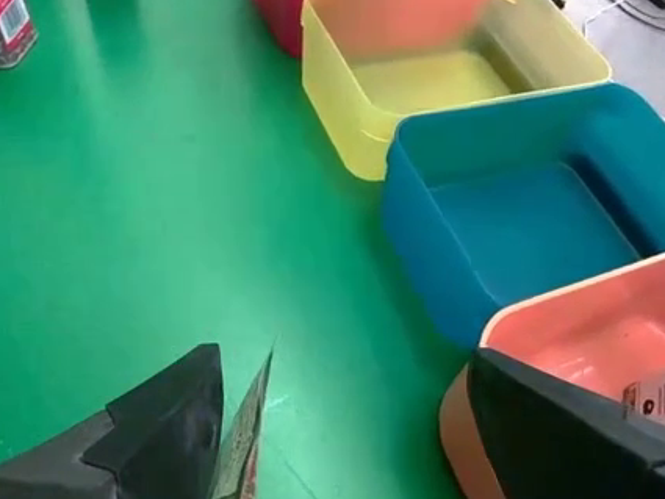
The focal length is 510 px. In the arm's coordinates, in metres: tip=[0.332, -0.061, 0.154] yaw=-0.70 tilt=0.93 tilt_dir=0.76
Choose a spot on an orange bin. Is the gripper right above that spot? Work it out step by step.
Orange bin: pixel (617, 326)
Spot straight below the gripper: (280, 493)
Gap right in the picture ≈ 0.202 m
Gap up in the picture ≈ 0.097 m
Picture right, in the arm's axes = (cos(yaw), sin(yaw)) = (cos(-0.70), sin(-0.70)) = (0.765, -0.644)
Picture up, in the arm's axes = (-sin(yaw), cos(yaw)) = (0.644, 0.765)
Move = gap right × picture right + gap up × picture up = 0.202 × (0.765, -0.644) + 0.097 × (0.644, 0.765) = (0.217, -0.056) m
Goal = tip + move = (0.332, -0.061) + (0.217, -0.056) = (0.549, -0.117) m
Distance to move = √(0.217² + (-0.056)²) = 0.224 m
Lined up (within 0.02 m)? 0.224 ≥ 0.02, so no
